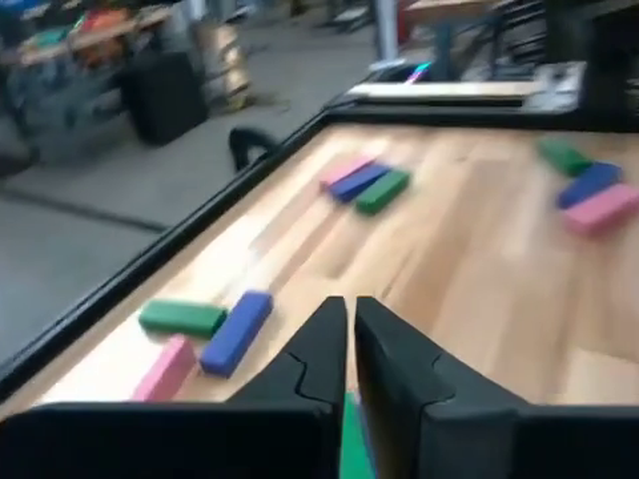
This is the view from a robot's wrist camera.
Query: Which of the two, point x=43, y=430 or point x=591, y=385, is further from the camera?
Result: Point x=591, y=385.
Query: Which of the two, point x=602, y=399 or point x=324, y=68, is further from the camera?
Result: Point x=324, y=68.
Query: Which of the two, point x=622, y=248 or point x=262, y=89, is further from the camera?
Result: Point x=262, y=89.
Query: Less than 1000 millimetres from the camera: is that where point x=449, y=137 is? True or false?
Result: True.
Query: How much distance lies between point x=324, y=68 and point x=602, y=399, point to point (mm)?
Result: Around 4512 millimetres.
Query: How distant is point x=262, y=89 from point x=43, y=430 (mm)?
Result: Around 4418 millimetres.
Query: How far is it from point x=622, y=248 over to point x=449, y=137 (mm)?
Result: Around 277 millimetres.
